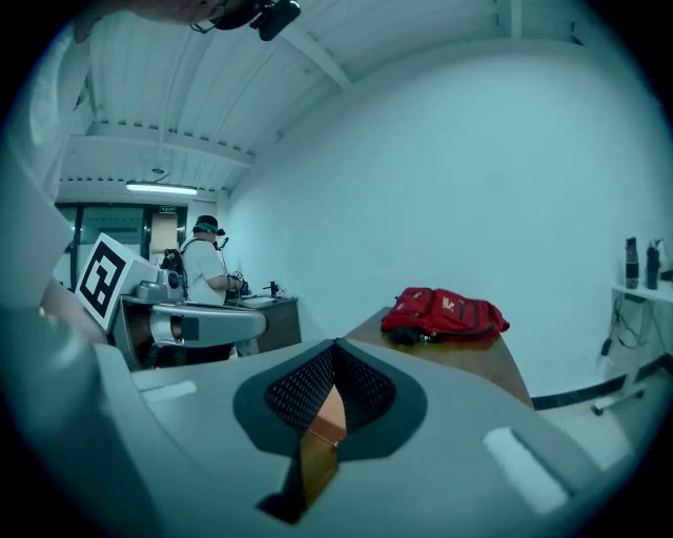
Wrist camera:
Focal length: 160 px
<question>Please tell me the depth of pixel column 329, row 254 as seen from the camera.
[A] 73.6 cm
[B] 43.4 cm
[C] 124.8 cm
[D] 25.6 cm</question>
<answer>[C]</answer>
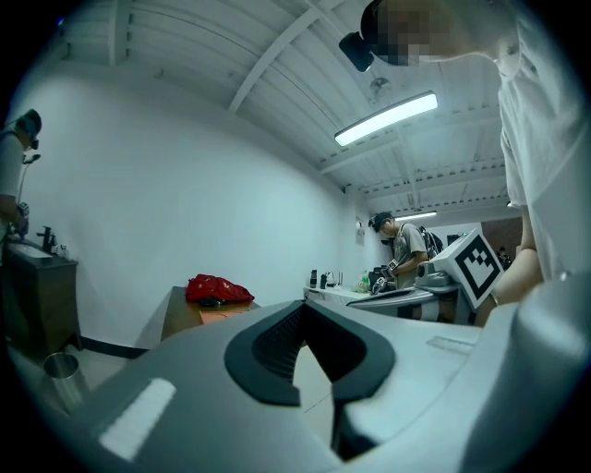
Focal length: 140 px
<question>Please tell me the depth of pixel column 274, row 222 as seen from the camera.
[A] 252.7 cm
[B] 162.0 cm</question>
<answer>[B]</answer>
